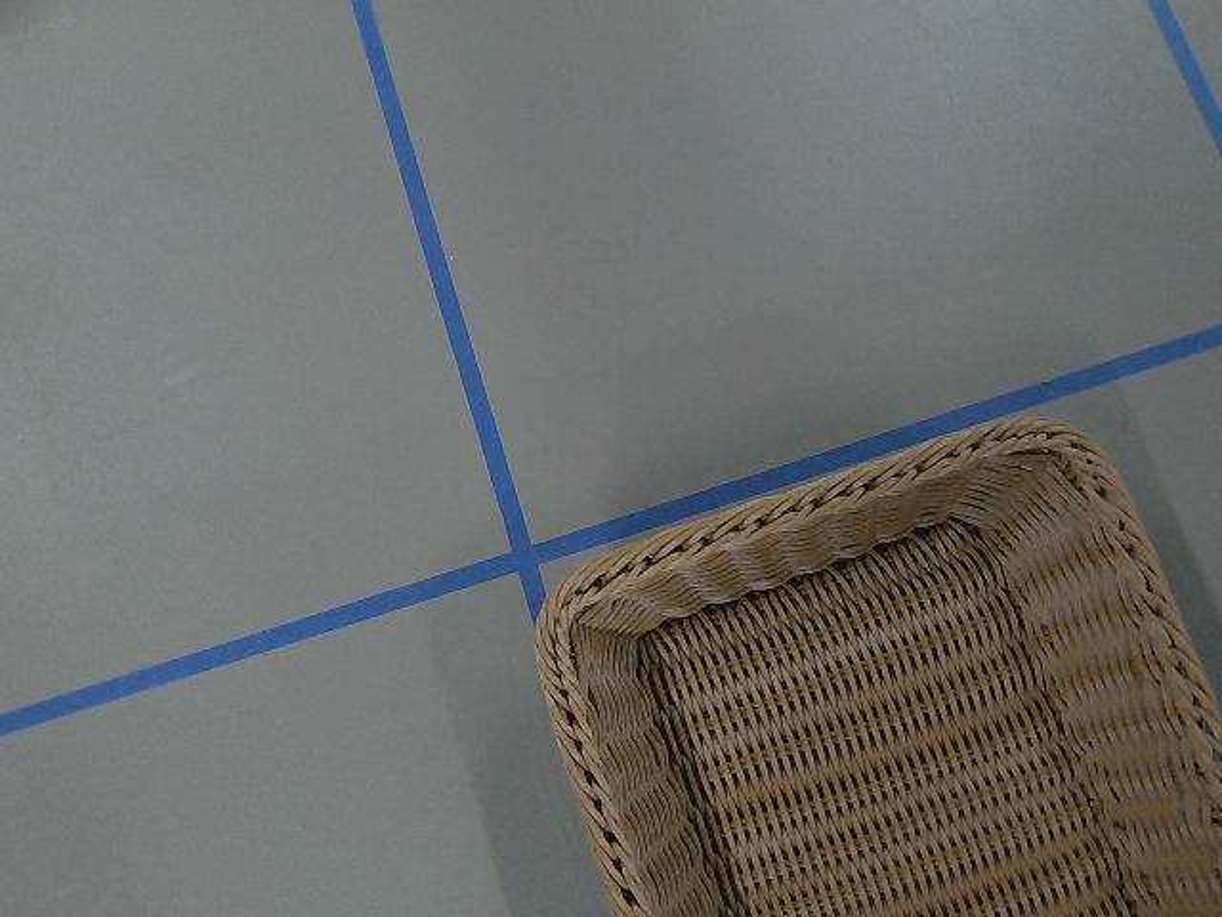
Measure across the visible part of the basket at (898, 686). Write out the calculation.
True span ≈ 25.8 cm
Opposite edges: (543, 673), (1200, 665)
Span in the image = sqrt((1200 - 543)^2 + (673 - 665)^2) = 657 px
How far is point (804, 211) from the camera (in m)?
0.46
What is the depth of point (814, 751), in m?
0.40
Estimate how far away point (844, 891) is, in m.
0.39
